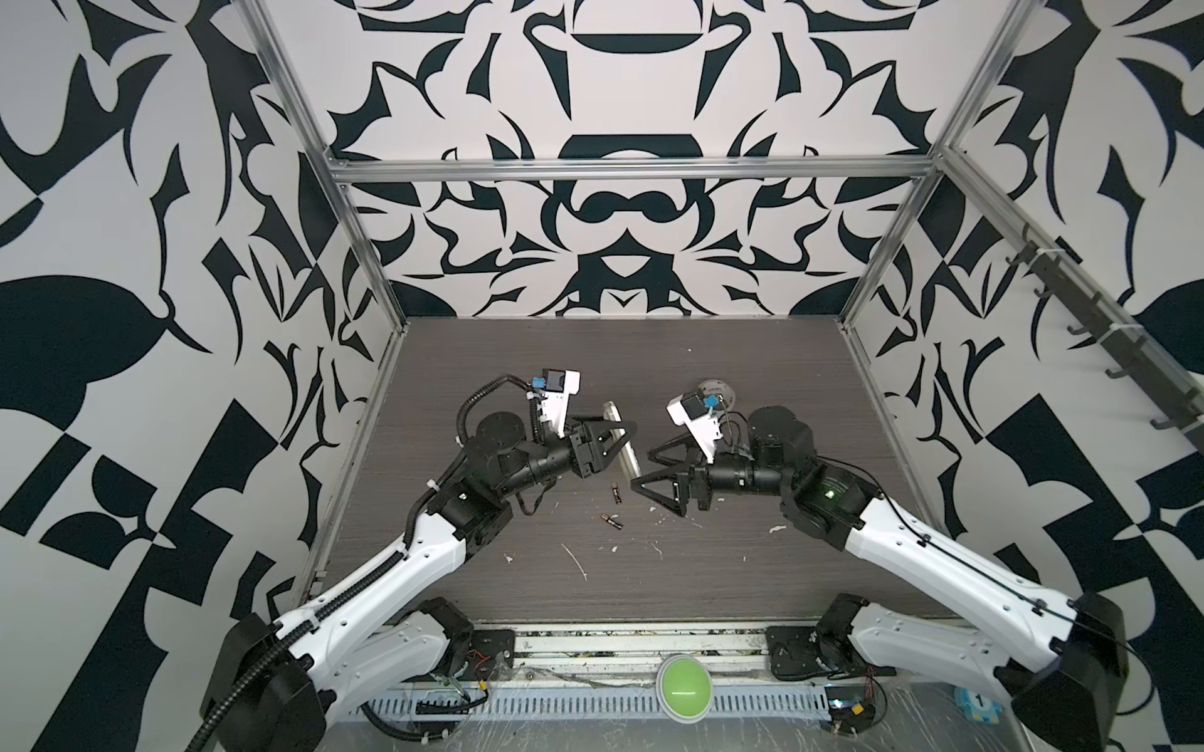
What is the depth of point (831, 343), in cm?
122.5
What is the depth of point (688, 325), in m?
1.252
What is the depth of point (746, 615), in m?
0.796
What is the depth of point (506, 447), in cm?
54.0
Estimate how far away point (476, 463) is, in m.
0.542
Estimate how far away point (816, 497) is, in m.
0.542
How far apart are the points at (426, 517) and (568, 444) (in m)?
0.190
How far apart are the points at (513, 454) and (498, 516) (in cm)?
8.1
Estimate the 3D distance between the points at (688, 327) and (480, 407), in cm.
83.3
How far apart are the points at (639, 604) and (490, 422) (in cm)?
46.0
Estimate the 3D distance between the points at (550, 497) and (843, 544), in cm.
37.0
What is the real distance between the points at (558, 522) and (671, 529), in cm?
21.6
